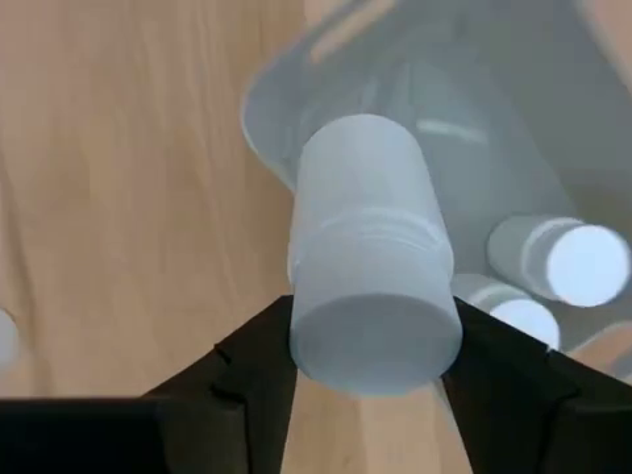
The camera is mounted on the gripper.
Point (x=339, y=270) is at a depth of 8.7 cm.
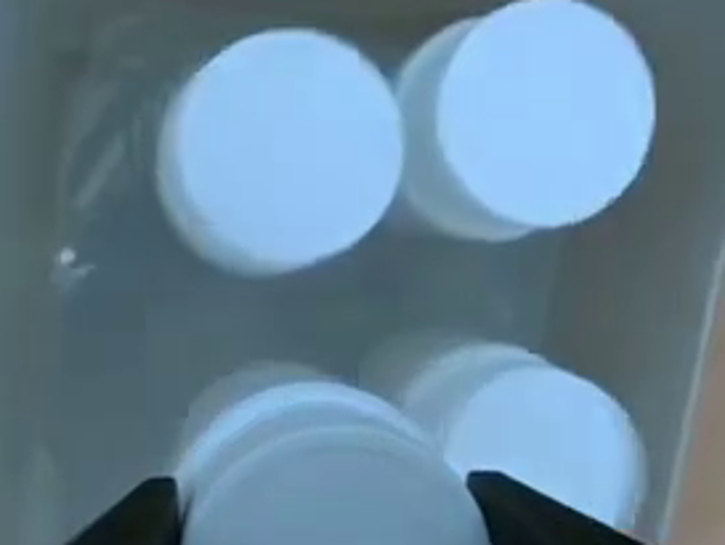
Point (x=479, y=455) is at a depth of 14.1 cm.
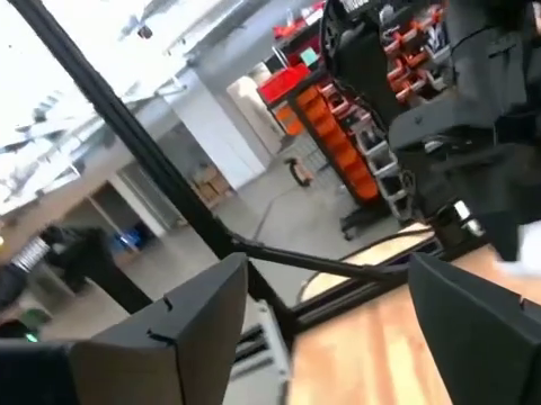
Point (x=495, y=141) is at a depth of 21.3 cm.
